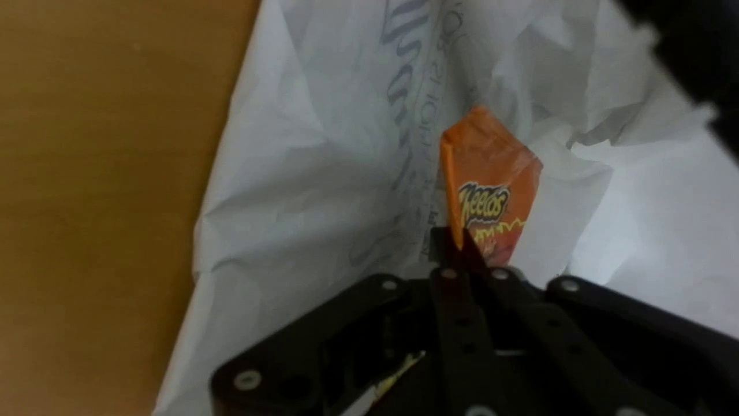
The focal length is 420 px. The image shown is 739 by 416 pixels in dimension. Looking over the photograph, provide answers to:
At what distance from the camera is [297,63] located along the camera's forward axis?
0.140 m

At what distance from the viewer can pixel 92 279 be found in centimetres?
11.3

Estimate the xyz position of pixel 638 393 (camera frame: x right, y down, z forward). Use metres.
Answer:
(0.046, 0.032, 0.073)

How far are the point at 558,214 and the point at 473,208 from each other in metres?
0.182

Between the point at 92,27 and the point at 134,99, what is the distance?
0.019 metres

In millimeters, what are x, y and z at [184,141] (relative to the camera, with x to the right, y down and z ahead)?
(-56, -20, 126)

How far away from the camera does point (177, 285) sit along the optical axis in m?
0.136

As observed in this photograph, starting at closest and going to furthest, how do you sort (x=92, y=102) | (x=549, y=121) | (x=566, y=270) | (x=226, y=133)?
(x=92, y=102), (x=226, y=133), (x=549, y=121), (x=566, y=270)

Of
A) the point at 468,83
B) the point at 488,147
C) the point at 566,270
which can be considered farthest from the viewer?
the point at 566,270

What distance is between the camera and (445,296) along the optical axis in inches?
4.41

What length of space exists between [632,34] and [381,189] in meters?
0.131

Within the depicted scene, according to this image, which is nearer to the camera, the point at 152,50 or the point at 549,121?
the point at 152,50

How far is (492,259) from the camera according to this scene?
174 millimetres

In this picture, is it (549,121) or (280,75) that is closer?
(280,75)

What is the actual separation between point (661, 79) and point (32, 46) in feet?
0.776

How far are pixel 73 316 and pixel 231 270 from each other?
4.2 cm

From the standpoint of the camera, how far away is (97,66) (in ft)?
0.336

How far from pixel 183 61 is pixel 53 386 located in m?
0.094

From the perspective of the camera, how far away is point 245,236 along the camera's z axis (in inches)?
5.50

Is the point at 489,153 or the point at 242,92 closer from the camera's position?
the point at 242,92

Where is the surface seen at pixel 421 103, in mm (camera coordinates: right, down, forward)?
(27, -59, 235)

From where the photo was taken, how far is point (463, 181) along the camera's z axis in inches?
5.96

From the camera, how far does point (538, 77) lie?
237 millimetres
